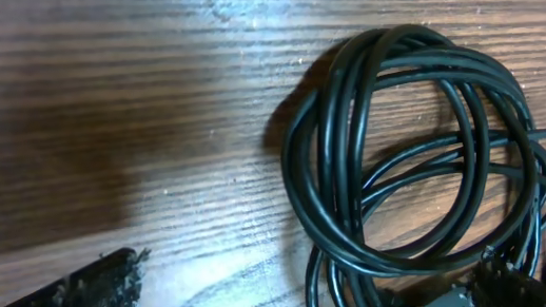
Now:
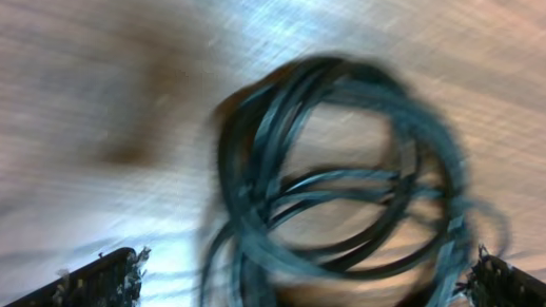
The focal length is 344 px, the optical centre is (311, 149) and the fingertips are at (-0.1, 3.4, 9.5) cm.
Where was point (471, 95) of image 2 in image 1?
[510, 19]
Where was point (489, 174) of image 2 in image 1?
[545, 95]
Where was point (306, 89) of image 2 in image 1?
[354, 84]
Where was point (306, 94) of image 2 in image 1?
[356, 90]
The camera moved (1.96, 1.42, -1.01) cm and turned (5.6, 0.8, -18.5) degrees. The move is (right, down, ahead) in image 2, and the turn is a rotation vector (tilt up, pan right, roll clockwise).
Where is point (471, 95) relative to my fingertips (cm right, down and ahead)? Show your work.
Match in image 1: (510, 19)
Lens distortion: small
With the camera's turn undone = (510, 19) rotated by (-5.6, -0.8, 18.5) degrees = (524, 123)
Shift in x = 524 - 471 = 53 px
Pixels from centre = 524 - 311 = 213 px
Depth = (focal length * move right - pixels from centre * move ahead) / shift = (344 * 1.96 - 213 * (-1.01)) / 53 = (674.24 - (-215.13)) / 53 = 889.37 / 53 = 16.8 cm
Right of the camera = (x - centre x) * depth / focal length = (471 - 311) * 16.8 / 344 = 7.8 cm
Down from the camera = (y - centre y) * depth / focal length = (95 - 149) * 16.8 / 344 = -2.6 cm
From the fingertips = (right, down, depth) - fingertips = (7.8, -2.6, 16.8) - (-0.1, 3.4, 9.5) = (7.9, -6.0, 7.3) cm
Between the fingers? no
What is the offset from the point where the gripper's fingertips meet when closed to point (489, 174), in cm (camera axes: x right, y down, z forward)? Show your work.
Match in image 1: (545, 95)
Lens distortion: small
With the camera's turn undone = (545, 95) rotated by (-5.6, -0.8, 18.5) degrees = (538, 204)
Shift in x = 538 - 489 = 49 px
Pixels from centre = 538 - 311 = 227 px
Depth = (focal length * move right - pixels from centre * move ahead) / shift = (344 * 1.96 - 227 * (-1.01)) / 49 = (674.24 - (-229.27)) / 49 = 903.51 / 49 = 18.4 cm
Right of the camera = (x - centre x) * depth / focal length = (489 - 311) * 18.4 / 344 = 9.5 cm
Down from the camera = (y - centre y) * depth / focal length = (174 - 149) * 18.4 / 344 = 1.3 cm
From the fingertips = (right, down, depth) - fingertips = (9.5, 1.3, 18.4) - (-0.1, 3.4, 9.5) = (9.6, -2.1, 8.9) cm
Between the fingers? no
